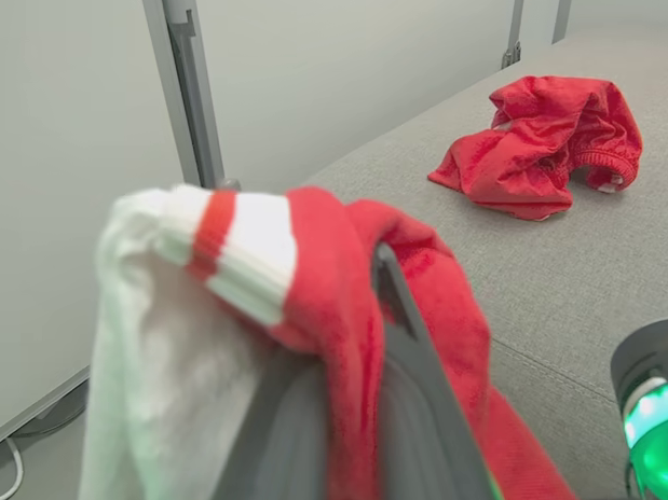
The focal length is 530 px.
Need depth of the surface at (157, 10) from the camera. about 65.0 centimeters
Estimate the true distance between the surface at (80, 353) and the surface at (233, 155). about 35.8 centimeters
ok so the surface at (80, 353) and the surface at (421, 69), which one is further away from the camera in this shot the surface at (421, 69)
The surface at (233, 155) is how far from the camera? about 83.4 centimeters
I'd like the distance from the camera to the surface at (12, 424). about 70.0 centimeters
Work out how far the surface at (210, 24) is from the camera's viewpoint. about 70.8 centimeters
